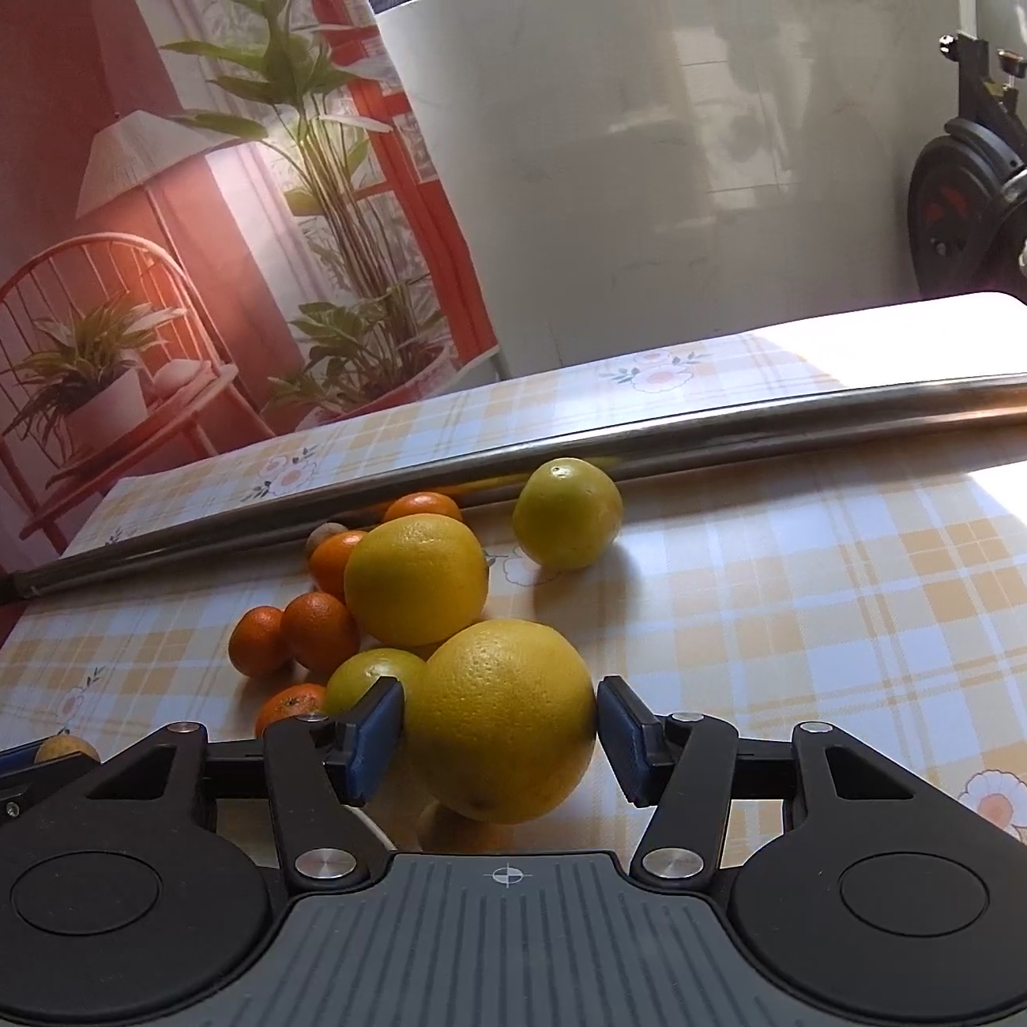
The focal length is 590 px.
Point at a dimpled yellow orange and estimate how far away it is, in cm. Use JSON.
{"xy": [501, 720], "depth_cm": 12.3}
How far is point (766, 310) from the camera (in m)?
1.236
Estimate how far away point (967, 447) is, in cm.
22.2
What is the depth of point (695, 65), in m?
0.855
